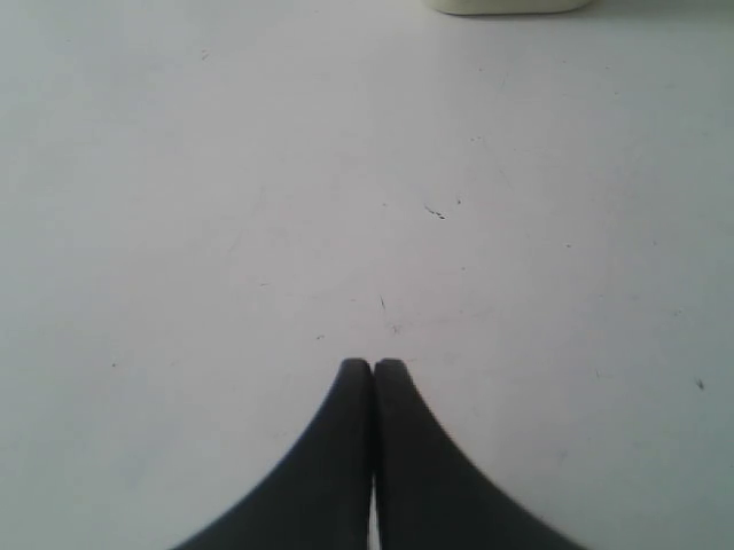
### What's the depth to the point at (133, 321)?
about 28.9 centimeters

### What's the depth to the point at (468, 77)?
about 41.9 centimeters

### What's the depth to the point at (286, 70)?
about 43.7 centimeters

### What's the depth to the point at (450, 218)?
about 32.6 centimeters

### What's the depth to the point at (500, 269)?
about 29.9 centimeters

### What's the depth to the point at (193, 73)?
about 43.9 centimeters

